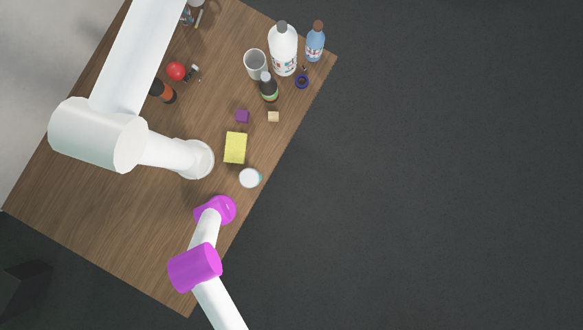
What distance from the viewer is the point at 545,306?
1863 mm

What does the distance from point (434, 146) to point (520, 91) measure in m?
0.594

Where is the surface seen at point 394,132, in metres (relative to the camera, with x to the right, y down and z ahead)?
(0.600, -0.189, 1.893)

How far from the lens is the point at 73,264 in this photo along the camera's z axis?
73.61 inches

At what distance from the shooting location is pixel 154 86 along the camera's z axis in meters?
1.025

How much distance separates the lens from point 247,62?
3.763 ft

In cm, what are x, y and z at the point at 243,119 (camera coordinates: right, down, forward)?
(-16.7, -15.7, 114.0)

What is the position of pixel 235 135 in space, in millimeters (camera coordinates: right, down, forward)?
(-199, -104, 1156)

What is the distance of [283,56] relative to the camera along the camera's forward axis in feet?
3.265

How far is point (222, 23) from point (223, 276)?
1343 millimetres

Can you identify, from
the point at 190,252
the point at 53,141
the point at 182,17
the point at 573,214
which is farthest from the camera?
the point at 573,214

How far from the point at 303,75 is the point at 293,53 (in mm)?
178

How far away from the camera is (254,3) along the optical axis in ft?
6.283

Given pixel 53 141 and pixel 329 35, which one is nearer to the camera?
pixel 53 141

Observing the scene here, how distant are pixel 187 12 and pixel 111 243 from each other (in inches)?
33.88

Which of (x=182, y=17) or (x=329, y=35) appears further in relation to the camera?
(x=329, y=35)

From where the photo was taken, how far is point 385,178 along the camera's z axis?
1.885m

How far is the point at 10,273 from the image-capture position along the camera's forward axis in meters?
1.649

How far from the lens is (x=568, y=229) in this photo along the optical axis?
1.876 m

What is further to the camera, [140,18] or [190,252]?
[190,252]

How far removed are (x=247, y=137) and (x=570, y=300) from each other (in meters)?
2.078

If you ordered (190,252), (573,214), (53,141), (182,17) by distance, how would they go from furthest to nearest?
(573,214) → (182,17) → (190,252) → (53,141)

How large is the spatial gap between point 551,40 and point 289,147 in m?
1.656
